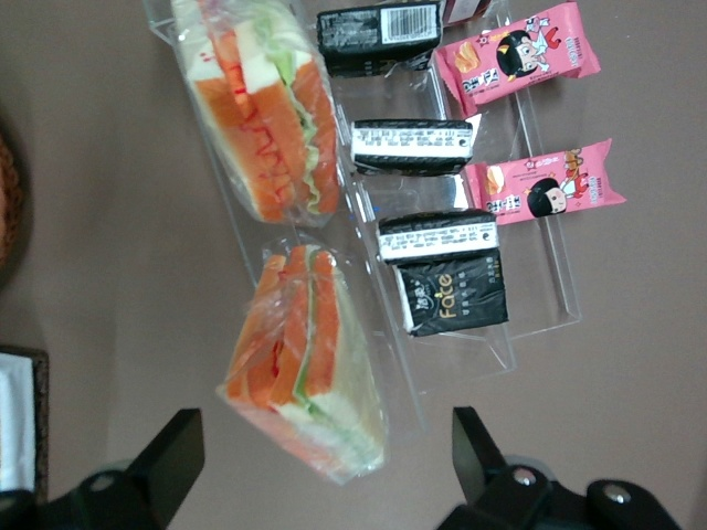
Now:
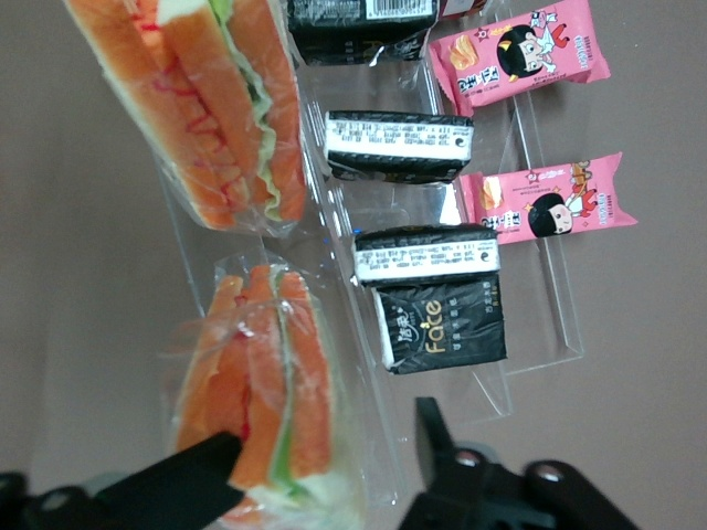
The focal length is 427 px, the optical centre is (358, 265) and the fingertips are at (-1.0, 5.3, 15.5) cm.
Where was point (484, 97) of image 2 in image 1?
[486, 96]
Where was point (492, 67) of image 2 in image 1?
[492, 69]
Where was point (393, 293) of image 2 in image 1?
[411, 269]
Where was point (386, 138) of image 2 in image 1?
[401, 142]
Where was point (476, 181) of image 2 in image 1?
[481, 170]
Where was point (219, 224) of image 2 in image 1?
[271, 218]
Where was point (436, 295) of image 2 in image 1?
[447, 269]
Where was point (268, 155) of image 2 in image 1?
[313, 166]
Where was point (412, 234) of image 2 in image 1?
[425, 220]
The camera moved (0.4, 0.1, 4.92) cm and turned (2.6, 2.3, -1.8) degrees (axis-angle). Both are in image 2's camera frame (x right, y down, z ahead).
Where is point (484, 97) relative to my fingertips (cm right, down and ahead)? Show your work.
Same point in image 1: (486, 96)
Lens distortion: small
Corrected for the turn = (486, 96) rotated by (-2.6, -2.3, 1.8) degrees = (470, 123)
Shift in y = 123 − 97 = 26 px
Pixels from centre = 123 − 265 = -142 px
Depth = (focal length × move down − pixels from centre × move ahead) ÷ shift = (427 × 0.1 − (-142) × 4.92) ÷ 26 = (42.7 − (-698.64)) ÷ 26 = 741.34 ÷ 26 = 28.5 cm
Right of the camera = (x − centre x) × depth ÷ focal length = (484 − 358) × 28.5 ÷ 427 = 8.4 cm
Down from the camera = (y − centre y) × depth ÷ focal length = (97 − 265) × 28.5 ÷ 427 = -11.2 cm
From the fingertips = (right, down, depth) − fingertips = (8.4, -11.2, 28.5) − (-1.0, 5.3, 15.5) = (9.4, -16.5, 13.0) cm
Between the fingers? no
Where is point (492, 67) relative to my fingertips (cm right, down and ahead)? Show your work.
Same point in image 1: (492, 69)
Lens distortion: small
Corrected for the turn = (492, 69) rotated by (-2.6, -2.3, 1.8) degrees = (477, 98)
Shift in y = 98 − 67 = 31 px
Pixels from centre = 98 − 265 = -167 px
Depth = (focal length × move down − pixels from centre × move ahead) ÷ shift = (427 × 0.1 − (-167) × 4.92) ÷ 31 = (42.7 − (-821.64)) ÷ 31 = 864.34 ÷ 31 = 27.9 cm
Right of the camera ≈ 8.8 cm
Down from the camera ≈ -13.1 cm
From the fingertips = (right, down, depth) − fingertips = (8.8, -13.1, 27.9) − (-1.0, 5.3, 15.5) = (9.8, -18.4, 12.4) cm
Between the fingers? no
